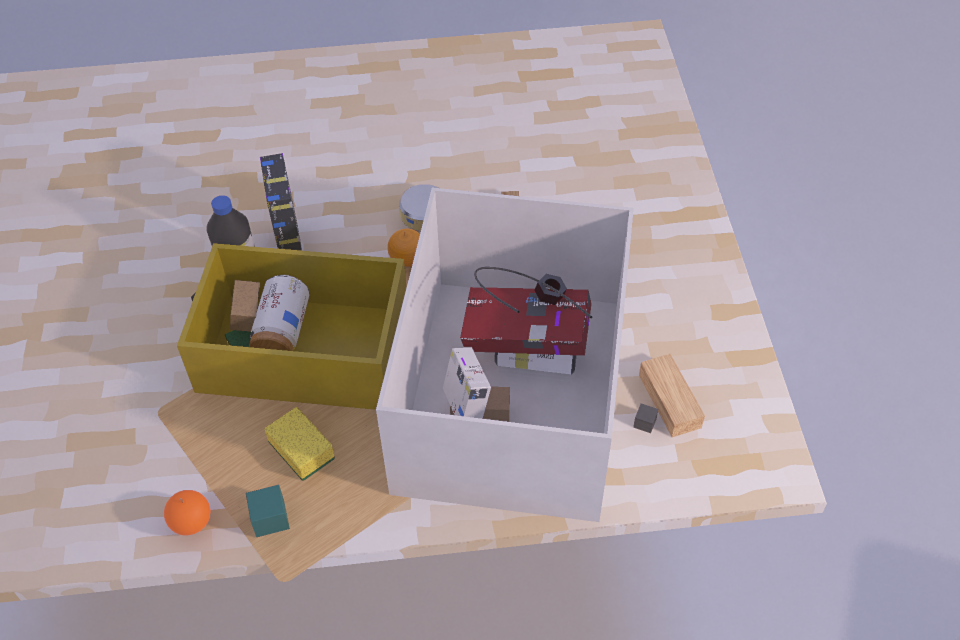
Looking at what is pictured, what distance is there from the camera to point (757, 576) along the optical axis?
231.3cm

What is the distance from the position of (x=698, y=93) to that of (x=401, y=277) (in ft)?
5.928

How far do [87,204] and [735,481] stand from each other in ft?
3.922

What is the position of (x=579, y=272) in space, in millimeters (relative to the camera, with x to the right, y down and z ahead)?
(156, -75, 1760)

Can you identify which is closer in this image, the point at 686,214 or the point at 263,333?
the point at 263,333

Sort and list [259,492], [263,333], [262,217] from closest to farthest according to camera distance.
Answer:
1. [259,492]
2. [263,333]
3. [262,217]

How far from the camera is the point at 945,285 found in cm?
278.6

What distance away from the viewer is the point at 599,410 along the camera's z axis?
1679mm

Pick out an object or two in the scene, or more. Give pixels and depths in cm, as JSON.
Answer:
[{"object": "nut", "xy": [548, 294], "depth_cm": 162.4}]

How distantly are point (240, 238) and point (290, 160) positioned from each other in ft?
1.049

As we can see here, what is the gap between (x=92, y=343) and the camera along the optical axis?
177.4cm

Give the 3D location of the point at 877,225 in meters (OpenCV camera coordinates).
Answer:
(1.035, -0.246, 2.913)

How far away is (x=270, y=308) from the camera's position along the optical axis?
1.676 m

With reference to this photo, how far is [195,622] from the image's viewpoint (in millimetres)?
2268

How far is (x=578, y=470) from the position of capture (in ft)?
4.812

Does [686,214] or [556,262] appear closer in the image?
[556,262]

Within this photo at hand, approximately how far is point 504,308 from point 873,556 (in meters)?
1.154

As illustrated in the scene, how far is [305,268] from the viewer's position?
1748mm
